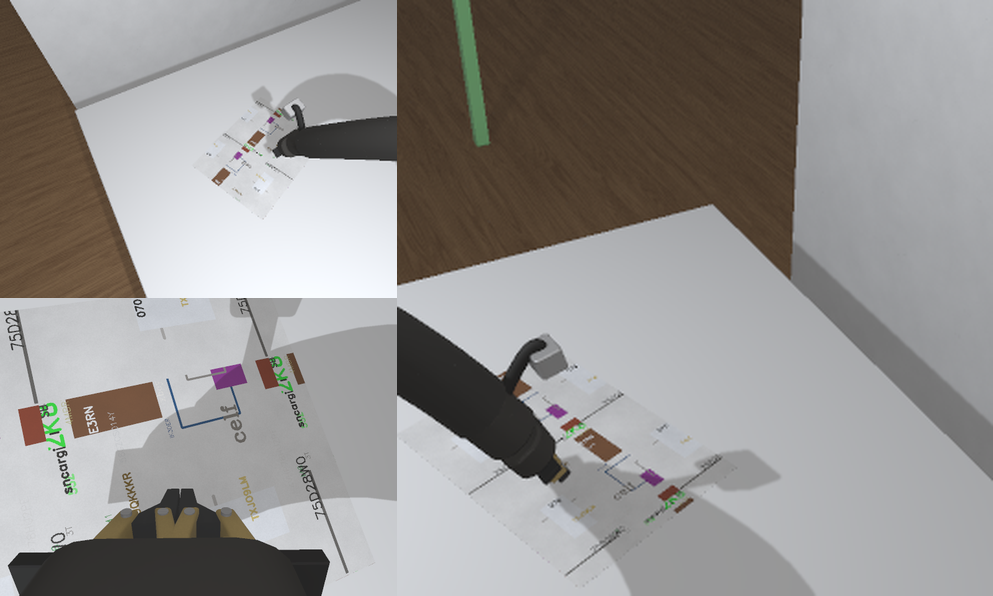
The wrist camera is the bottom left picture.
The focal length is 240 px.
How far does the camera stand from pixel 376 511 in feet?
0.51

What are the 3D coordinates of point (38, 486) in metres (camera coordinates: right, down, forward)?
(-0.085, 0.021, 0.126)

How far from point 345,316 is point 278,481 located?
0.470 ft

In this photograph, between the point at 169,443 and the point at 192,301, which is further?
the point at 192,301

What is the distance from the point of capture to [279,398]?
16.0 cm

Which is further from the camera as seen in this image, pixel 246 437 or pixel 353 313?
pixel 353 313

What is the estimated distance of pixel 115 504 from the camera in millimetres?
131

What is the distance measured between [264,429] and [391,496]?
99 mm

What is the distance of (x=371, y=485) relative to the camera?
0.16 meters

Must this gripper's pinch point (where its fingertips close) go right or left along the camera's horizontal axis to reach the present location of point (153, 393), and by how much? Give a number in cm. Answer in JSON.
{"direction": "left", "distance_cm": 1.8}

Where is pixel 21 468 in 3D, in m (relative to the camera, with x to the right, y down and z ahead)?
(-0.094, 0.011, 0.126)

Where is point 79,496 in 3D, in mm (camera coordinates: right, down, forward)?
(-65, 27, 128)

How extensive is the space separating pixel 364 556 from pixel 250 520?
78 mm

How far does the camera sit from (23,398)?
0.438ft

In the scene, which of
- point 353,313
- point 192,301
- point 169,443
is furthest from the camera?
point 353,313

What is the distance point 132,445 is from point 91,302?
0.318ft

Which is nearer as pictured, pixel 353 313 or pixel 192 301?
pixel 192 301

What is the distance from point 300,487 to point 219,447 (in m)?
0.06

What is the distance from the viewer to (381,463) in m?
0.16

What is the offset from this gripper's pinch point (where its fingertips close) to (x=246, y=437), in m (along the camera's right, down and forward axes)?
(0.040, -0.033, 0.029)

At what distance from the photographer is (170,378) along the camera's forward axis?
150mm

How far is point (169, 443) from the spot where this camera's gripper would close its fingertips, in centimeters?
3.7

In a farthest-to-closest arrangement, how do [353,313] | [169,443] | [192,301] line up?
1. [353,313]
2. [192,301]
3. [169,443]

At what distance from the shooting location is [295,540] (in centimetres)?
14.3

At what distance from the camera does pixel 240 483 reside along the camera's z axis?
0.14 m

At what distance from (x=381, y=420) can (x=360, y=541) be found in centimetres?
8.6
